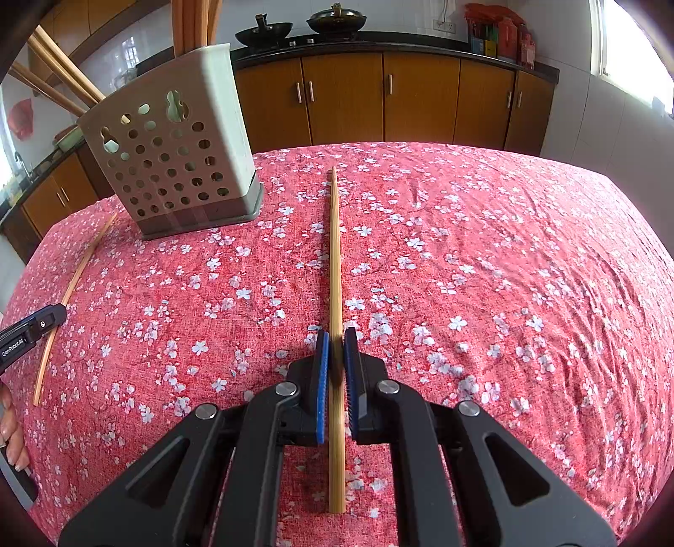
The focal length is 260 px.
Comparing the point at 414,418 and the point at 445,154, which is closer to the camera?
the point at 414,418

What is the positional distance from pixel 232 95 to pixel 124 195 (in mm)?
128

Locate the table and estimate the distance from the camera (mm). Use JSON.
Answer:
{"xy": [506, 261], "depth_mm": 157}

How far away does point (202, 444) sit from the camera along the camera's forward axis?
0.157ft

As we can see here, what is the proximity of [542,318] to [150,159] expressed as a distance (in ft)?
0.965

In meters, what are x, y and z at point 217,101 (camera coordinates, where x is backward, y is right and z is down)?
(-0.126, -0.075, -0.109)

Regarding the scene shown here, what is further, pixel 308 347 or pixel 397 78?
pixel 397 78

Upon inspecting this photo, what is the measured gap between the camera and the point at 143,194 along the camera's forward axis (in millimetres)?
168

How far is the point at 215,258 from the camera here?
178 mm

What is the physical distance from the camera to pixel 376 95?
1.038 metres

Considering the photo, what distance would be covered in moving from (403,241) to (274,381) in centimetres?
12.2

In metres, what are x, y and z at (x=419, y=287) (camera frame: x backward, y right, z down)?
(-0.148, 0.049, 0.008)

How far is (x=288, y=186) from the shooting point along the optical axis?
23.1 centimetres

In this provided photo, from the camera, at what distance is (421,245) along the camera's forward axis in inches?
6.75

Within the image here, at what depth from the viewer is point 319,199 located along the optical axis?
21.4 centimetres

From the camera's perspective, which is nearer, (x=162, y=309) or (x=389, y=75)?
(x=162, y=309)

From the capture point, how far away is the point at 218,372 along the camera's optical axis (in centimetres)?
12.1

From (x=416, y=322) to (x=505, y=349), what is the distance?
0.055 m
